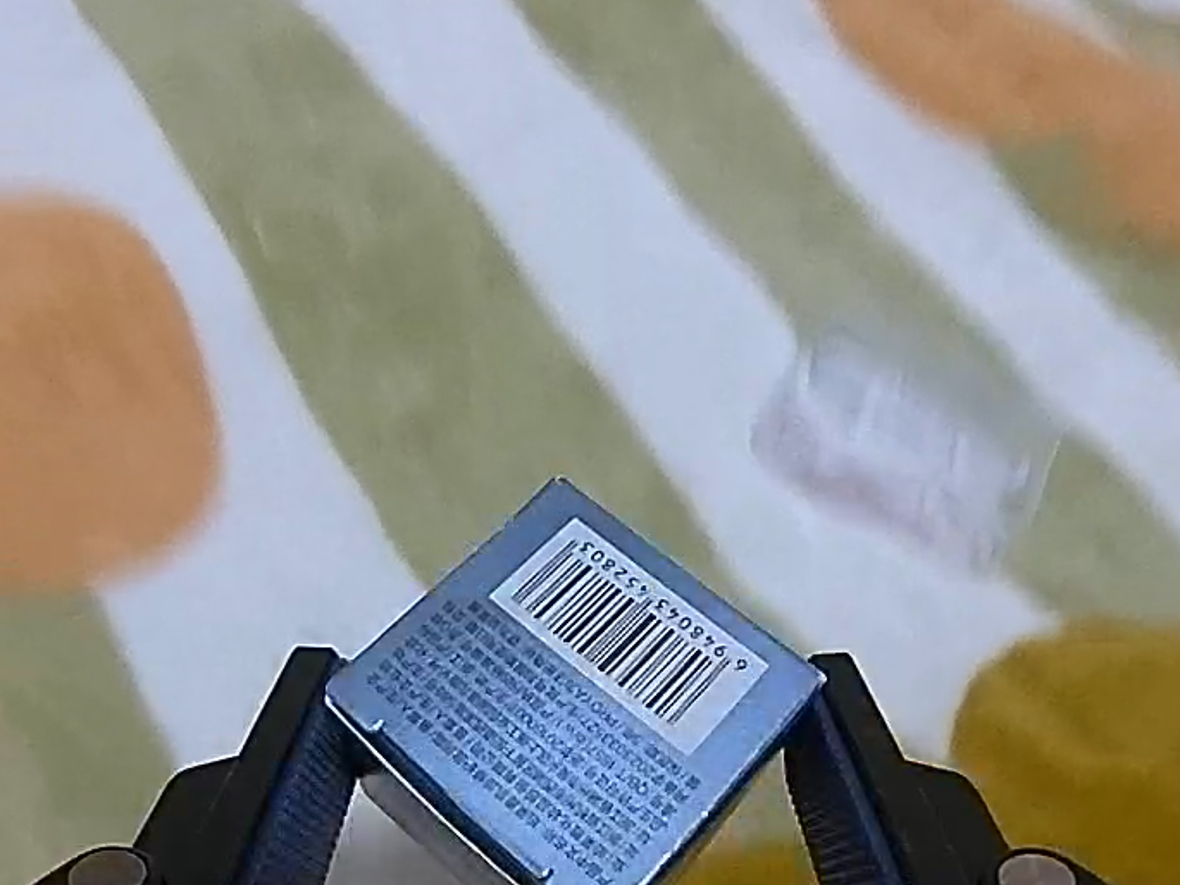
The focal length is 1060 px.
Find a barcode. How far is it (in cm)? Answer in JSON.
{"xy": [577, 594], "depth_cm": 10.3}
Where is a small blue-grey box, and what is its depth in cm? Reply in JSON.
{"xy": [569, 705], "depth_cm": 9.6}
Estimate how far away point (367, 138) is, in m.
0.305
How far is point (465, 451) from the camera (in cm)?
25.0
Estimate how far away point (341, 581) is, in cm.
22.2
